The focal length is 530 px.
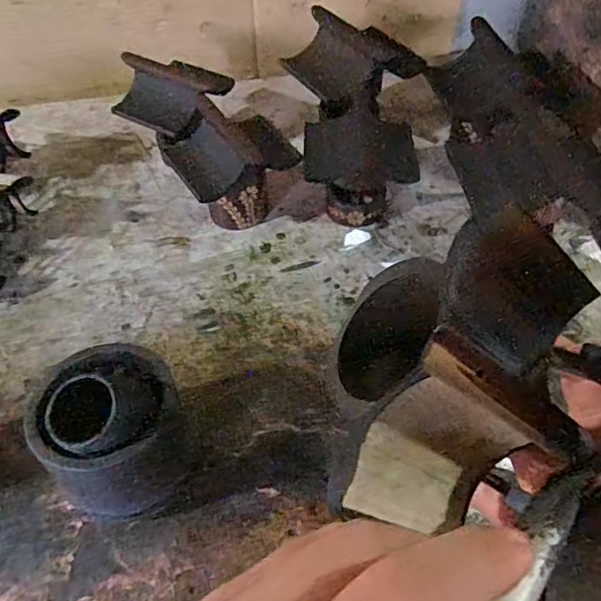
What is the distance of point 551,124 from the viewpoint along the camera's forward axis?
2.052 ft

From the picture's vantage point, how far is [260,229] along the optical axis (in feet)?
2.088

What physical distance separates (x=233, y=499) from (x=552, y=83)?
57.8cm

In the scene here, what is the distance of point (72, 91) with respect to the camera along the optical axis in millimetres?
817

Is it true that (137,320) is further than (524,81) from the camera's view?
No

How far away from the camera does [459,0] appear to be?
815 mm

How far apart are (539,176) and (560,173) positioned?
0.073 feet

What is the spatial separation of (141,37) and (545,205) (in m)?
0.590

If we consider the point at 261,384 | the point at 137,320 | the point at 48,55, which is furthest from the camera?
the point at 48,55

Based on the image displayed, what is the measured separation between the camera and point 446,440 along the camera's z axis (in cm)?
22.7

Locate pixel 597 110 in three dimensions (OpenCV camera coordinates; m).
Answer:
(0.375, -0.239, 0.674)

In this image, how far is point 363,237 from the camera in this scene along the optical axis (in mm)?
622

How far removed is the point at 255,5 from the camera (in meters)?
0.763

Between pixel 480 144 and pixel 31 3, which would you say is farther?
pixel 31 3

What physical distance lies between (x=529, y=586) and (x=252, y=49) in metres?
0.823

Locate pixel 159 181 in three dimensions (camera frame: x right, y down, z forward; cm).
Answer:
(-18.2, -15.3, 69.0)

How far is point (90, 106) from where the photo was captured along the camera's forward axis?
80.6cm

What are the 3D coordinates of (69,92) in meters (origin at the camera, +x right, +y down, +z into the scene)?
(-0.354, -0.317, 0.818)

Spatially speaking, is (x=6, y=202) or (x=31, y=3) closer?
(x=6, y=202)

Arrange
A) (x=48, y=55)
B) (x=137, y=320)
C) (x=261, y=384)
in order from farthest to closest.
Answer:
(x=48, y=55) → (x=137, y=320) → (x=261, y=384)

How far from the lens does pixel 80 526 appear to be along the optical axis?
0.428m

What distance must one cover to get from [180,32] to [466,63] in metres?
0.405

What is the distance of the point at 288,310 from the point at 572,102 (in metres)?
0.478
